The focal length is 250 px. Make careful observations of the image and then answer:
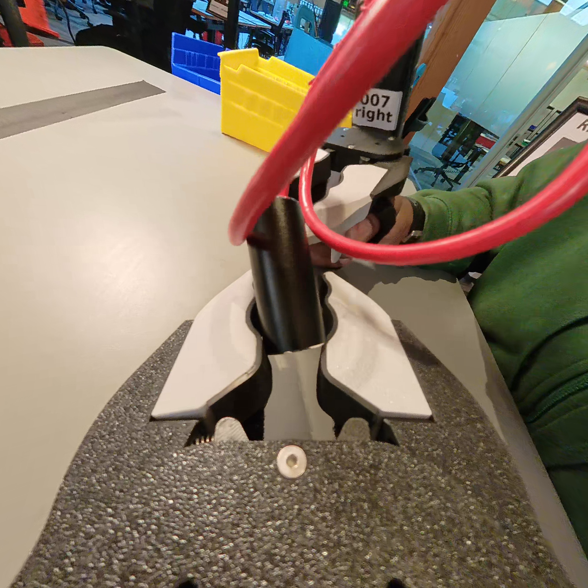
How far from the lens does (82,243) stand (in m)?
0.201

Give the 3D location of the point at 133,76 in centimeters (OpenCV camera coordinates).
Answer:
(-30.7, -41.4, 47.0)

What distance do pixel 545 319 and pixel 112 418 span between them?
0.336 metres

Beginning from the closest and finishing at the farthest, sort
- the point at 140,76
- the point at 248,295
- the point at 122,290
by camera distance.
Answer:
1. the point at 248,295
2. the point at 122,290
3. the point at 140,76

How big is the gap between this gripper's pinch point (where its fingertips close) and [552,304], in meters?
0.263

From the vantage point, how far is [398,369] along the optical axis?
2.89 inches

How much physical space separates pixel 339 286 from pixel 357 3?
187 mm

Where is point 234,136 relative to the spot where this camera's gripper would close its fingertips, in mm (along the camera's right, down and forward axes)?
(-105, -268, 293)

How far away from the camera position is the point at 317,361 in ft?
0.664

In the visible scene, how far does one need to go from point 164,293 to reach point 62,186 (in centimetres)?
15.9

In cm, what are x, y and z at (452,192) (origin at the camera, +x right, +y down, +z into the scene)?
(20.9, -13.4, 32.5)

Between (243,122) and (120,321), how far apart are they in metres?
0.395

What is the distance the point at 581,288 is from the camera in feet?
0.708

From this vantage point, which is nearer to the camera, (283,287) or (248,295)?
(283,287)

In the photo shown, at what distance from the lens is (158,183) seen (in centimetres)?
28.5

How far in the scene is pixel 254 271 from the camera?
0.281ft

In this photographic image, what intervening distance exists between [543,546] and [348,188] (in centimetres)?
16.2

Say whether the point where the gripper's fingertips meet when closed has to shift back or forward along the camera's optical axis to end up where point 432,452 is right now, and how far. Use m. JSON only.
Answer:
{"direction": "back", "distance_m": 0.089}

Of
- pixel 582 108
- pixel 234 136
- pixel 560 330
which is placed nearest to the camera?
pixel 560 330

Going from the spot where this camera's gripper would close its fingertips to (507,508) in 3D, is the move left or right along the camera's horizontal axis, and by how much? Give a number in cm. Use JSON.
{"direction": "right", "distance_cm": 4.1}

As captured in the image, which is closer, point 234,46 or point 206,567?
point 206,567

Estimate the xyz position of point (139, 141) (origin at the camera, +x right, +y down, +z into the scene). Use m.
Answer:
(-0.207, -0.204, 0.330)

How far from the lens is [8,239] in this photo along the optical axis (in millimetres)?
182

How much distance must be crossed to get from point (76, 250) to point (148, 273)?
56 millimetres

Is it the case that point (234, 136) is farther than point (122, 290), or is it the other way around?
point (234, 136)

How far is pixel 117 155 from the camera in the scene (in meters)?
0.294

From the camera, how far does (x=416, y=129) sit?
1.061 metres
